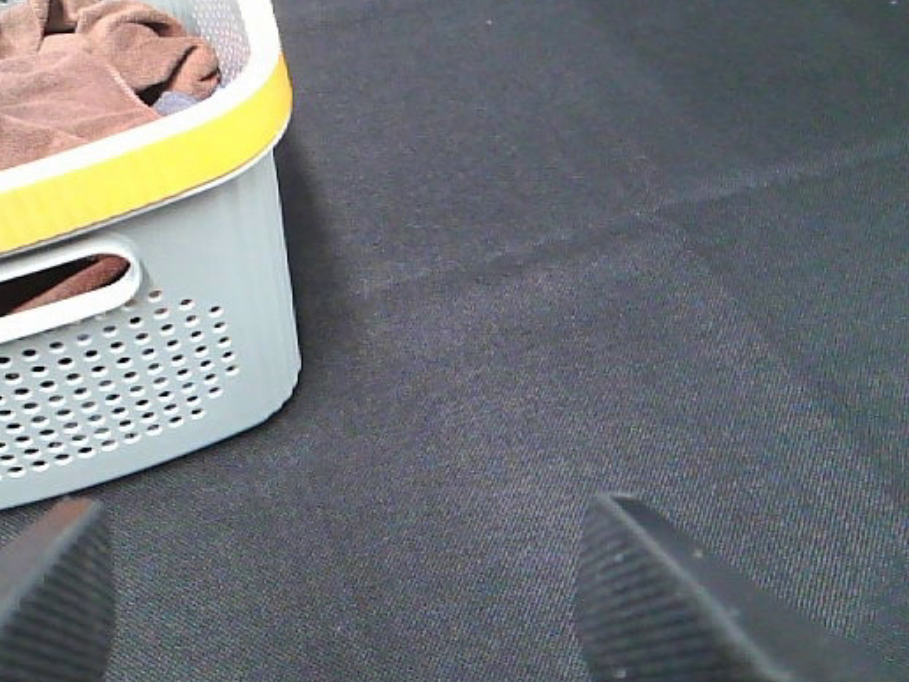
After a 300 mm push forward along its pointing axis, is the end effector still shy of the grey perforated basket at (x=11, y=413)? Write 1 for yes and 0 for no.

0

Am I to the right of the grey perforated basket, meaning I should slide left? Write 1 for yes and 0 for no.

1

